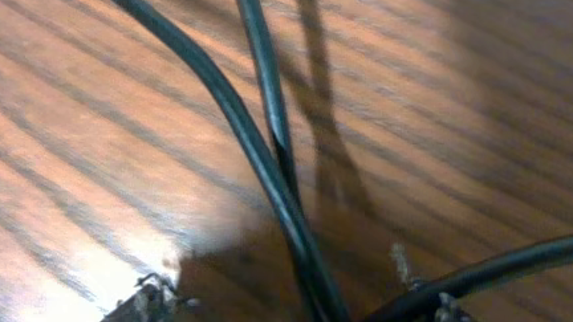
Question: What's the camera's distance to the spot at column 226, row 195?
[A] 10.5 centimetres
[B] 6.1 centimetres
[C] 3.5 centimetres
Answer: A

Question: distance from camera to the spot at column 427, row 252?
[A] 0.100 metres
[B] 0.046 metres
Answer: A

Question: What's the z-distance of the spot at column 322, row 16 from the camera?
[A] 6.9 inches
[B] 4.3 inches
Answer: B

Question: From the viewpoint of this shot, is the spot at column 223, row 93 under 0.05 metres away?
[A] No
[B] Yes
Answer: A

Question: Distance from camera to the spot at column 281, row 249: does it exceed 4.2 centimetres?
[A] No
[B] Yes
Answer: B

